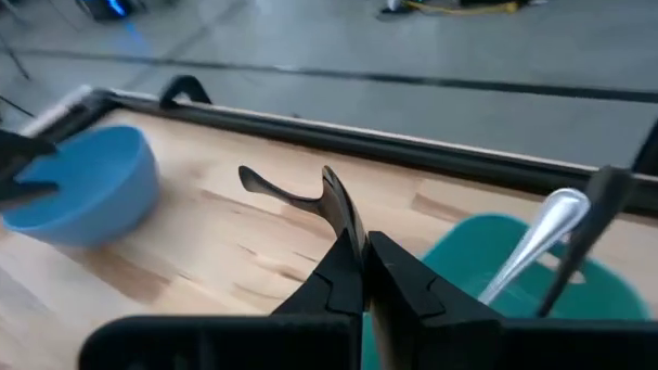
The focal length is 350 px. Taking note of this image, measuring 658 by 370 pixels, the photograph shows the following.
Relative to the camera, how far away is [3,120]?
9.638 ft

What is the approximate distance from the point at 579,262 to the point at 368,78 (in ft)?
6.791

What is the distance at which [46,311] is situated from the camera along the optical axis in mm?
338

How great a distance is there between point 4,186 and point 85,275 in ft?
0.711

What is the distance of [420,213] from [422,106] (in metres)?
1.619

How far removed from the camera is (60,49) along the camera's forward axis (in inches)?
159.83

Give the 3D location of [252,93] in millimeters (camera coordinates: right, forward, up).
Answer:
(-512, 2349, 606)

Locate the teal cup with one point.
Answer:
(495,259)

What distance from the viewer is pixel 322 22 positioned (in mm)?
2890

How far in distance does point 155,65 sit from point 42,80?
1345 millimetres

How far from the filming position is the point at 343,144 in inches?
14.92

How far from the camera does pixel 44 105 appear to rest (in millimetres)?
2981

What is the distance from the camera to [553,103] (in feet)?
5.233

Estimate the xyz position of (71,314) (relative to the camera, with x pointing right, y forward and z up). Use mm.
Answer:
(-241, 329, -121)

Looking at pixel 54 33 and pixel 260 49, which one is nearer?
pixel 260 49

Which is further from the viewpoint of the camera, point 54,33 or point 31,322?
point 54,33

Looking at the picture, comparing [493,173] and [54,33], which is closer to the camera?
[493,173]

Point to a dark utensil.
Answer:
(325, 206)

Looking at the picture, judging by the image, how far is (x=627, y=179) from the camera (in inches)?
7.40
